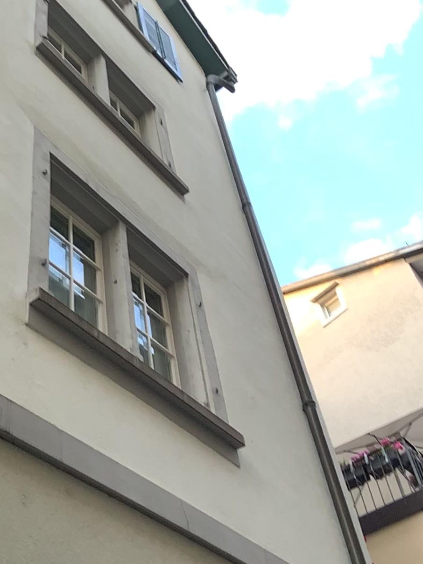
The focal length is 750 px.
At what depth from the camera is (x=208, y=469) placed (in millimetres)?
4313

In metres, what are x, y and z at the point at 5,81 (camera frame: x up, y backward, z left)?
(1.30, -4.94, 1.33)

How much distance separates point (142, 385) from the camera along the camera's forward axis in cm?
416

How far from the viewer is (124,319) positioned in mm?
4875

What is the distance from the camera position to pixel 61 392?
349cm

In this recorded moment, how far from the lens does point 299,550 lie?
4887 millimetres

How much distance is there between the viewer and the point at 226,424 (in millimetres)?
4752

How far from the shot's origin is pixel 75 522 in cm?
299

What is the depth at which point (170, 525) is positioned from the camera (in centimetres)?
353

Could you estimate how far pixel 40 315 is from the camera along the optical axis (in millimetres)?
3659
